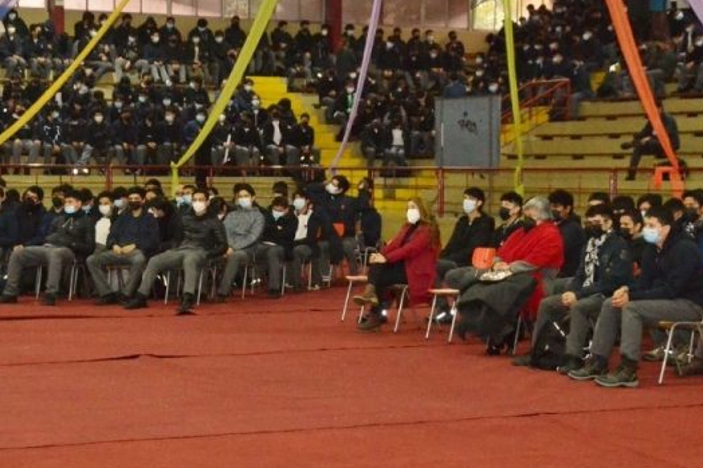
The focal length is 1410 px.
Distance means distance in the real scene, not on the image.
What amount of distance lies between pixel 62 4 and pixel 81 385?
20.5 meters

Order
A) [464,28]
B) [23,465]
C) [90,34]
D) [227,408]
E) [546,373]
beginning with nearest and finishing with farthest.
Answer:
1. [23,465]
2. [227,408]
3. [546,373]
4. [90,34]
5. [464,28]

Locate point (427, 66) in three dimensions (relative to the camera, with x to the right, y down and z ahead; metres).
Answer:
(1.50, -3.32, 27.96)

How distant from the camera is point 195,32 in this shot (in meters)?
26.9

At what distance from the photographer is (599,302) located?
9.88m

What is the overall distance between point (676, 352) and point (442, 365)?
164 cm

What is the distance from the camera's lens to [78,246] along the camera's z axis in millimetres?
14968

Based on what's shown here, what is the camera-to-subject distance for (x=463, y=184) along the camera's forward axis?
20951mm

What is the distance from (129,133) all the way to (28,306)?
765cm

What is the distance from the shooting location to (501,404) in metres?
8.52

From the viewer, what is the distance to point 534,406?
332 inches

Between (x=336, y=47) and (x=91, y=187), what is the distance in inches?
482

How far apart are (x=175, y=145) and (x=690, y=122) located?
792 centimetres

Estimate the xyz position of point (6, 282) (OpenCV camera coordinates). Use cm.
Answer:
(-365, 51, 1472)

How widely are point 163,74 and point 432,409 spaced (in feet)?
59.1

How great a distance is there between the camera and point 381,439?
7308 mm

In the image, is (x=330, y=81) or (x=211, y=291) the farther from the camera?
(x=330, y=81)

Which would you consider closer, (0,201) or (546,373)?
(546,373)

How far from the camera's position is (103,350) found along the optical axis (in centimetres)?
1080

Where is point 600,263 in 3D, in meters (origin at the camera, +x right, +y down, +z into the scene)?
(1.76, 0.21, 10.07)

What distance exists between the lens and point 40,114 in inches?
837

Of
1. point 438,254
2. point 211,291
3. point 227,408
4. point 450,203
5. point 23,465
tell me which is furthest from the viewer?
point 450,203
